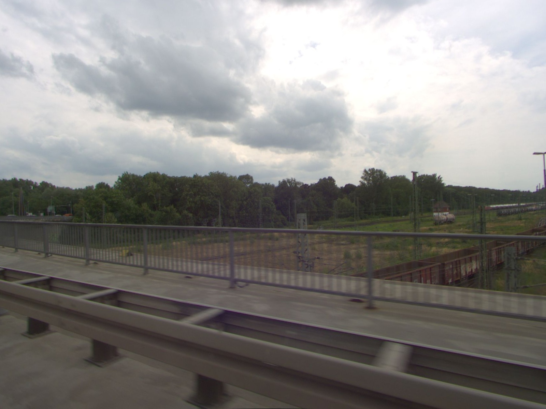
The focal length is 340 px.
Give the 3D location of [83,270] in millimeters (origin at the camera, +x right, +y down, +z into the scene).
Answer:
(-4187, 1403, 7356)

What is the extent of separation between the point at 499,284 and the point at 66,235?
39.7 meters

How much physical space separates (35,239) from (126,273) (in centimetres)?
538

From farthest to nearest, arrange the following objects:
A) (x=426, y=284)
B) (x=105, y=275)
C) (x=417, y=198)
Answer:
(x=417, y=198) > (x=426, y=284) > (x=105, y=275)

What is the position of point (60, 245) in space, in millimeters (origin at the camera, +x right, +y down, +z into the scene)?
(-5923, 1116, 9256)

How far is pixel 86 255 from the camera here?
865 cm

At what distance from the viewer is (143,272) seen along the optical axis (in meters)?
6.89

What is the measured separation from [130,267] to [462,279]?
4051cm

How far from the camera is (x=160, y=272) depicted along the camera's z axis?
693 cm

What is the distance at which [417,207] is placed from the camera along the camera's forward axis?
53437 mm

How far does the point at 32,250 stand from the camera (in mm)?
10853

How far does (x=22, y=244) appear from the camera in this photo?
1088cm

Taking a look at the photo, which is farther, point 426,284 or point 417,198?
point 417,198

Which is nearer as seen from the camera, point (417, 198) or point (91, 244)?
point (91, 244)

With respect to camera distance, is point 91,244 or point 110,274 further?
point 91,244

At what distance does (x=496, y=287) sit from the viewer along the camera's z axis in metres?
34.3

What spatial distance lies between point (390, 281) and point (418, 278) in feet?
15.4

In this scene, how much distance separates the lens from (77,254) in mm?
9634

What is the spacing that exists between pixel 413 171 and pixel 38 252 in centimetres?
5216

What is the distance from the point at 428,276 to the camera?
1320 inches

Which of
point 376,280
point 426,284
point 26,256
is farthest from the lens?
point 426,284

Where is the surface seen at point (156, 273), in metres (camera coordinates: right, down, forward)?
(-2.44, 1.38, 6.94)

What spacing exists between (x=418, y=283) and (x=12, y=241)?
103 ft
